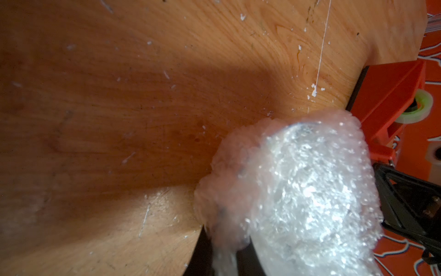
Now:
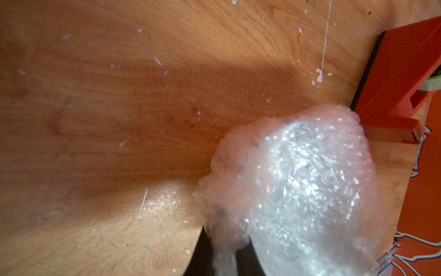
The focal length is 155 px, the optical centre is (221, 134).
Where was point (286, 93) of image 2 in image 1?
[285, 107]
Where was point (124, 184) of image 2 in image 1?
[125, 202]
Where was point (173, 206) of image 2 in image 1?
[174, 221]
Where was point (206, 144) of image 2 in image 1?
[210, 157]
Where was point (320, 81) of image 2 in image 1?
[314, 95]
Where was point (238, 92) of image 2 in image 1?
[241, 106]
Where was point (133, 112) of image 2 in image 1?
[138, 127]
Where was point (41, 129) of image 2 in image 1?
[37, 147]
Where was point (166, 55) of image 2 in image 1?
[174, 69]
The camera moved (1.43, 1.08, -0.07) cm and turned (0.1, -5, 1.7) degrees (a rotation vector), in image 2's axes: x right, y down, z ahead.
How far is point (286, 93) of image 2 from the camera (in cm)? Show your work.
Match in image 1: (285, 107)
Lens distortion: small
With the camera's turn undone = (285, 107) rotated by (-0.1, 5, -1.7) degrees = (301, 104)
Parallax in x = 301 − 286 = 15 px
Pixels from centre = 301 − 221 = 80 px
Depth = (focal length × move right − pixels from centre × move ahead) ÷ parallax = (155 × 1.43 − 80 × (-0.07)) ÷ 15 = (221.65 − (-5.6)) ÷ 15 = 227.25 ÷ 15 = 15.2 cm
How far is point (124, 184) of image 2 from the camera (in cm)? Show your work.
Match in image 1: (125, 202)
Lens distortion: small, but non-square pixels can throw off triangulation
Depth by eye ≈ 10.2 cm
